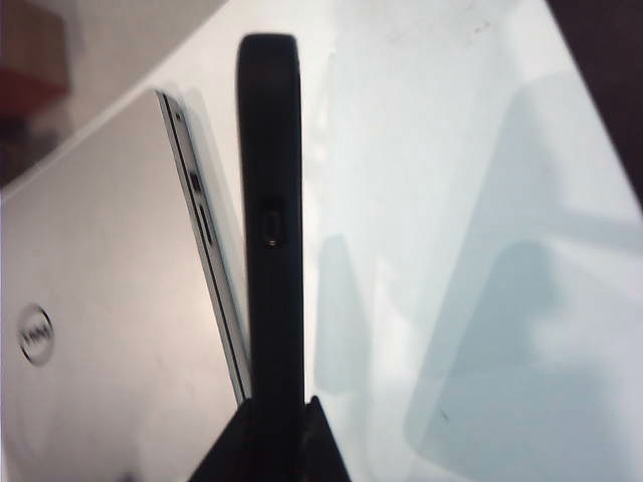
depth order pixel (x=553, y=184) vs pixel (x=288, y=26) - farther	pixel (x=288, y=26)
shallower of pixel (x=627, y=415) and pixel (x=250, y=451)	pixel (x=250, y=451)
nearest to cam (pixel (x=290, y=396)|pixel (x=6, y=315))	pixel (x=290, y=396)
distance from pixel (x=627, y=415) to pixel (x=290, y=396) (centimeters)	14.8
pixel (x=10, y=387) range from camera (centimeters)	33.5
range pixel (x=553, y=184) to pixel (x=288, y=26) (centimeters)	15.8
